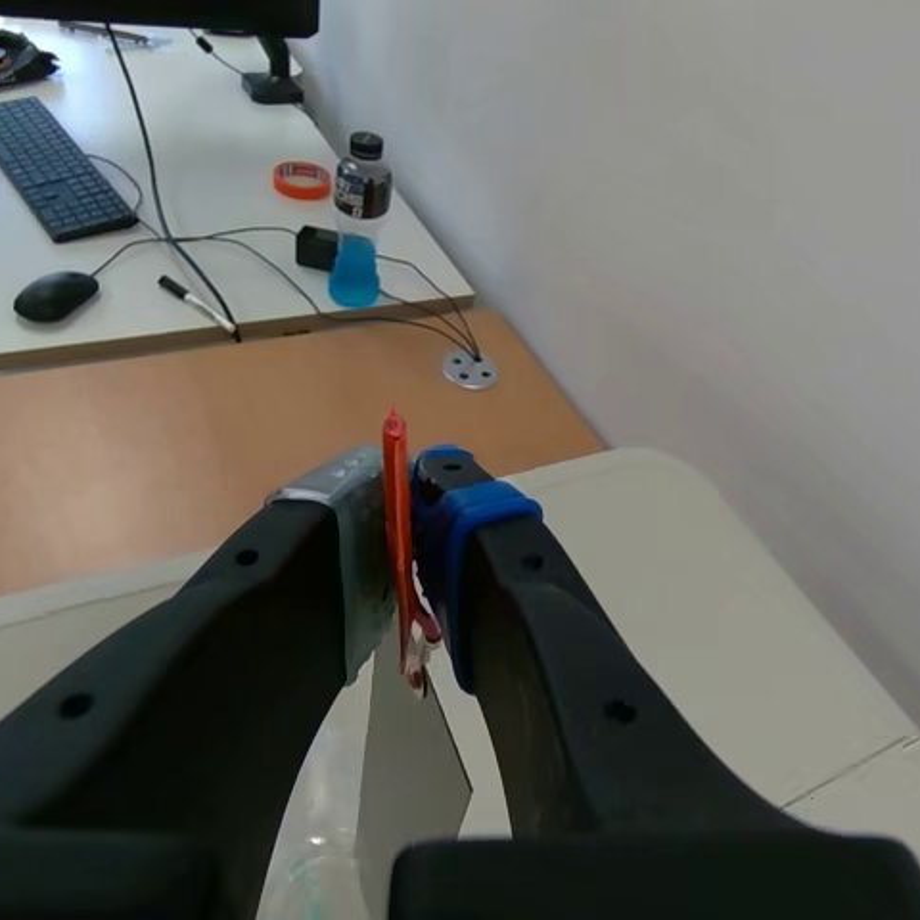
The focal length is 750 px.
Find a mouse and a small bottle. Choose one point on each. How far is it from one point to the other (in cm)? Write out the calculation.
Mouse: at (48, 298), depth ≈ 86.6 cm
Small bottle: at (365, 181), depth ≈ 87.2 cm
Gap across the image ≈ 39.3 cm
Depth gap = 87.2 - 86.6 = 0.6 cm
Straight-line distance = √(gap across the image² + depth gap²) = √(39.3² + 0.6²) = 39.3 cm
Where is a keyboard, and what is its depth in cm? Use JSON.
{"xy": [75, 202], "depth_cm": 102.1}
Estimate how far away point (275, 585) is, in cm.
8.7
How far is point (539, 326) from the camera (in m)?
0.988
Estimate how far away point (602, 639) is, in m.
0.076
